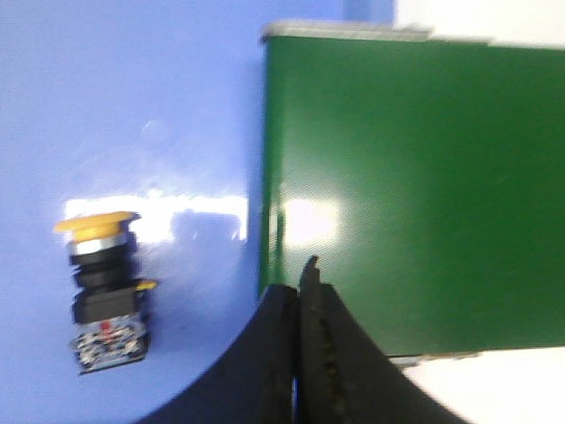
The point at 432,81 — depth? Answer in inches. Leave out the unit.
10

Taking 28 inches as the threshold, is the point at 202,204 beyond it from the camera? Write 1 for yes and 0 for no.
0

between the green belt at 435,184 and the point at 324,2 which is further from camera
point at 324,2

